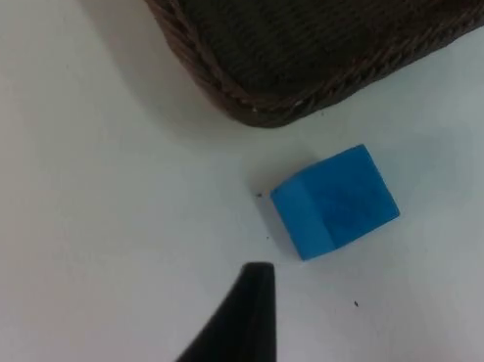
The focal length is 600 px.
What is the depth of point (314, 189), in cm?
33.6
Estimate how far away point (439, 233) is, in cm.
41.3
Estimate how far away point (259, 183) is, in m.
0.379
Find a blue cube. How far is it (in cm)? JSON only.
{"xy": [335, 202], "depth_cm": 33.7}
